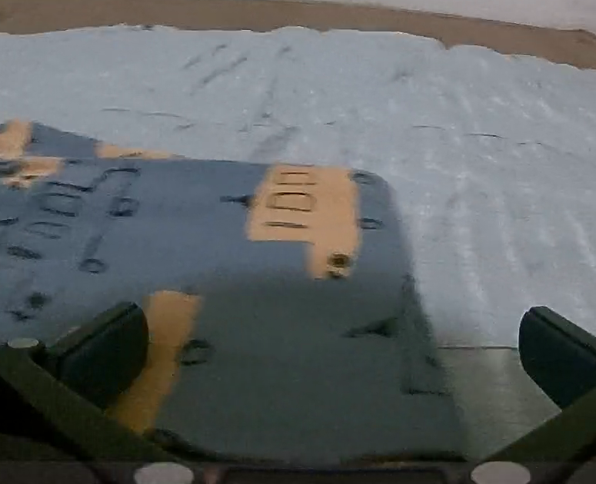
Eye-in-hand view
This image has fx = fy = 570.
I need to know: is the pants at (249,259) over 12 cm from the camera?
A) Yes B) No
A
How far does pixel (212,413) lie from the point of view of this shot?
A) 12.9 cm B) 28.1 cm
A
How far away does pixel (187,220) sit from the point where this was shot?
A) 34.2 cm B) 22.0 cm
B
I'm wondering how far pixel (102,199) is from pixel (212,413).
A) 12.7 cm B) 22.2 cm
A
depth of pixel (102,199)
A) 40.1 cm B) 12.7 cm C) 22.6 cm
C
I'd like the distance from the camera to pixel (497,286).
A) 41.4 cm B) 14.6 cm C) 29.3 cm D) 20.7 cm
D
